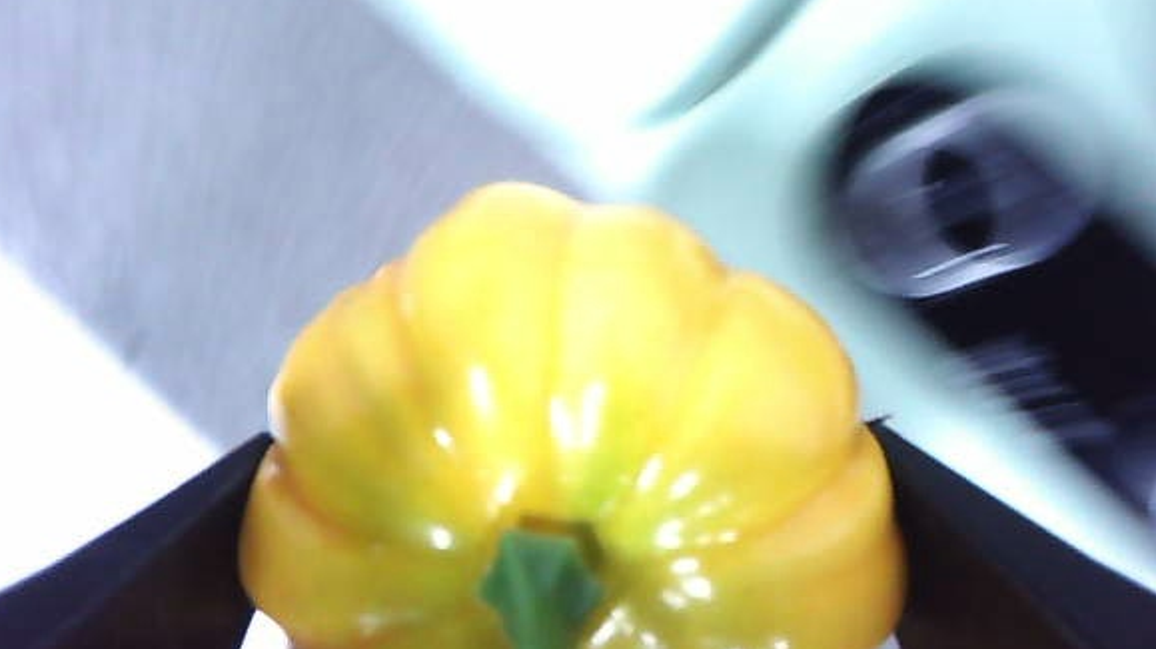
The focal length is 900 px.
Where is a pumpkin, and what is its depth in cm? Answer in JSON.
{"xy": [572, 468], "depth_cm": 9.3}
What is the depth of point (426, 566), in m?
0.096
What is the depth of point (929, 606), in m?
0.096
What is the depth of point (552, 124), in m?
0.249
